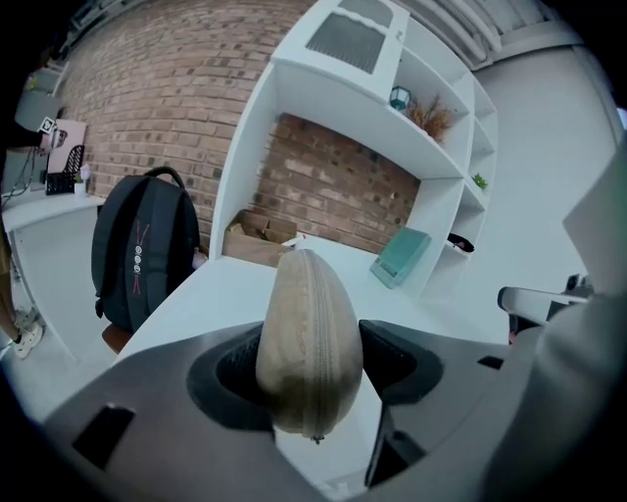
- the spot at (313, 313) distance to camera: 0.081 meters.
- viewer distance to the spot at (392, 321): 0.335 meters.
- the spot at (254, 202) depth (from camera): 0.571 meters.
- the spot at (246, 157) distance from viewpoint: 0.329 meters.
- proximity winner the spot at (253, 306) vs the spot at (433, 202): The spot at (253, 306).
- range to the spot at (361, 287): 0.469 meters.
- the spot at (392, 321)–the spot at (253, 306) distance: 0.334 meters.
